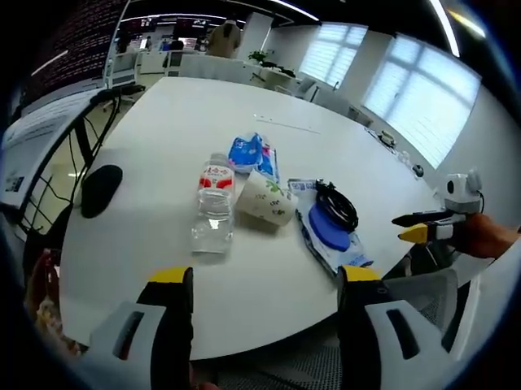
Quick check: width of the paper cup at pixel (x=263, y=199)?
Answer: I'd put it at 5.2 centimeters.
